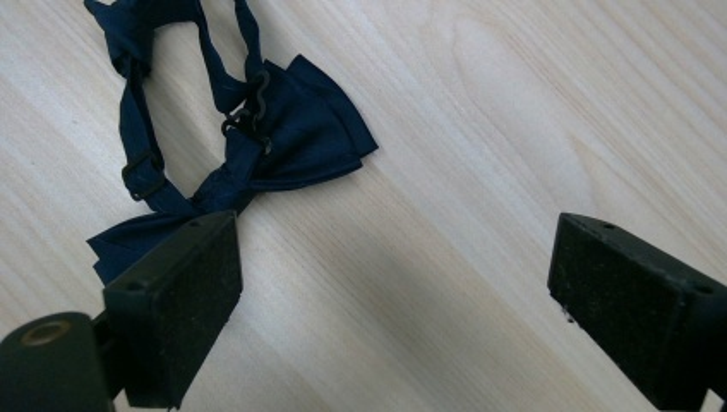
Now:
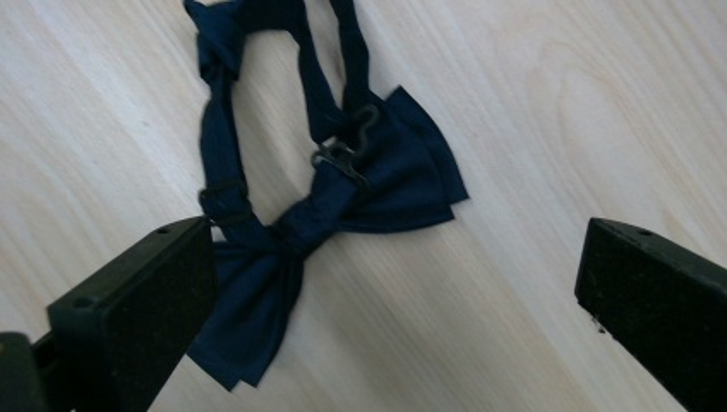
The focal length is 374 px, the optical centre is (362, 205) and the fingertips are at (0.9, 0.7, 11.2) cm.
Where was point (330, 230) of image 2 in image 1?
[245, 190]
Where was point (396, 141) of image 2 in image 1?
[298, 102]
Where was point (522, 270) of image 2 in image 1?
[441, 209]
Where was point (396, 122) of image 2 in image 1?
[296, 86]
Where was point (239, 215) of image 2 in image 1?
[155, 184]
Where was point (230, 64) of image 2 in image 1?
[137, 54]
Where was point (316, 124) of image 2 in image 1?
[218, 96]
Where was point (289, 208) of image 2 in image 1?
[208, 176]
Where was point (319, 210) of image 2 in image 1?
[232, 172]
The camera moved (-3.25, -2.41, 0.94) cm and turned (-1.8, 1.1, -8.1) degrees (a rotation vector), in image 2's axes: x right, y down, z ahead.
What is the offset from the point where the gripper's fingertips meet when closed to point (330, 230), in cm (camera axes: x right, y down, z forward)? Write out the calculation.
In image 1: (245, 190)
Lens distortion: small
With the camera's turn undone = (245, 190) rotated by (1.8, -1.1, 8.1) degrees = (241, 161)
Parallax in x = 241 - 330 = -89 px
Pixels from centre = 241 - 362 = -121 px
Depth = (focal length * move right - pixels from centre * move ahead) / parallax = (374 * (-3.25) - (-121) * 0.94) / (-89) = (-1215.5 - (-113.74)) / (-89) = -1101.76 / (-89) = 12.4 cm
Right of the camera = (x - centre x) * depth / focal length = (330 - 362) * 12.4 / 374 = -1.1 cm
Down from the camera = (y - centre y) * depth / focal length = (230 - 205) * 12.4 / 374 = 0.8 cm
From the fingertips = (right, down, depth) - fingertips = (-1.1, 0.8, 12.4) - (0.9, 0.7, 11.2) = (-2.0, 0.1, 1.2) cm
If I closed now, would that point be between the fingertips? maybe
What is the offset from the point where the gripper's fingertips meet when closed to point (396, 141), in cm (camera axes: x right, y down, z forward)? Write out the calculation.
In image 1: (298, 102)
Lens distortion: small
With the camera's turn undone = (298, 102) rotated by (1.8, -1.1, 8.1) degrees = (306, 80)
Parallax in x = 306 - 396 = -90 px
Pixels from centre = 306 - 362 = -56 px
Depth = (focal length * move right - pixels from centre * move ahead) / parallax = (374 * (-3.25) - (-56) * 0.94) / (-90) = (-1215.5 - (-52.64)) / (-90) = -1162.86 / (-90) = 12.9 cm
Right of the camera = (x - centre x) * depth / focal length = (396 - 362) * 12.9 / 374 = 1.2 cm
Down from the camera = (y - centre y) * depth / focal length = (141 - 205) * 12.9 / 374 = -2.2 cm
From the fingertips = (right, down, depth) - fingertips = (1.2, -2.2, 12.9) - (0.9, 0.7, 11.2) = (0.3, -2.9, 1.7) cm
If I closed now, would that point be between the fingertips? no
